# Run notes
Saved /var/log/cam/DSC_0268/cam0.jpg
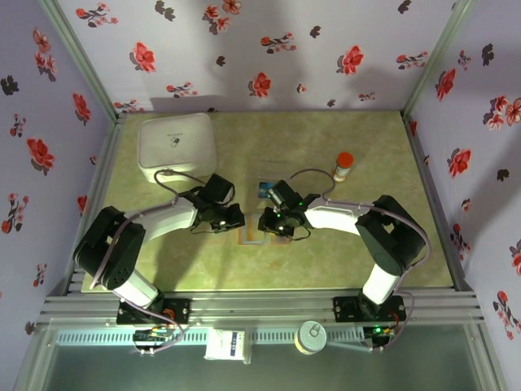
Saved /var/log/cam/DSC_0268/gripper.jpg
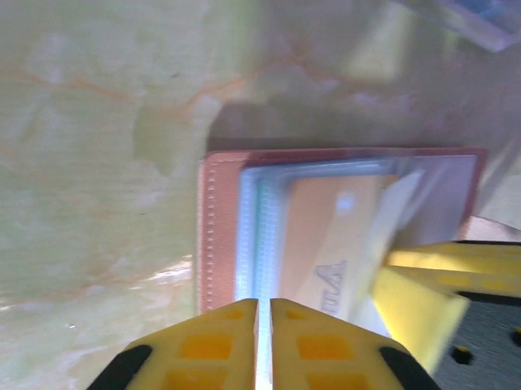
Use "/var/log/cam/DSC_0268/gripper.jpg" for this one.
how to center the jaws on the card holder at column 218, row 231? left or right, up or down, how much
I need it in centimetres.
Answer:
left by 1.6, up by 0.6
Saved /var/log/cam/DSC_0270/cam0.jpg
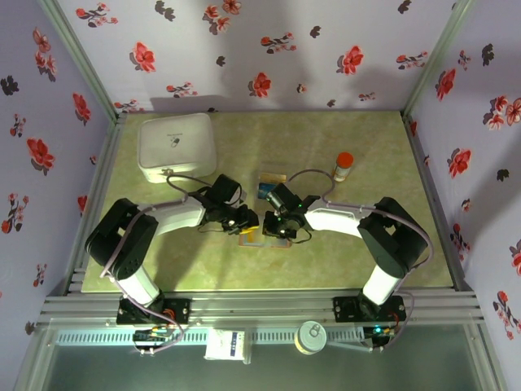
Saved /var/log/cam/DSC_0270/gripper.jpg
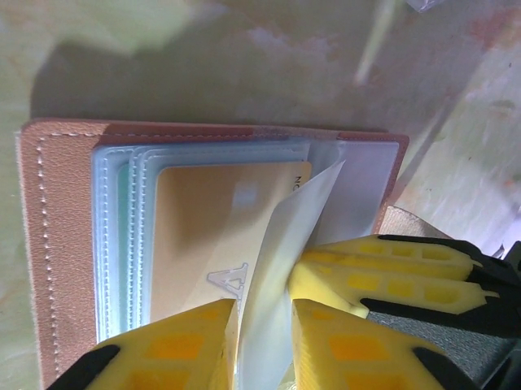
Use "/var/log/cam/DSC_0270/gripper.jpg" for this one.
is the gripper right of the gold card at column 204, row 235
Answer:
yes
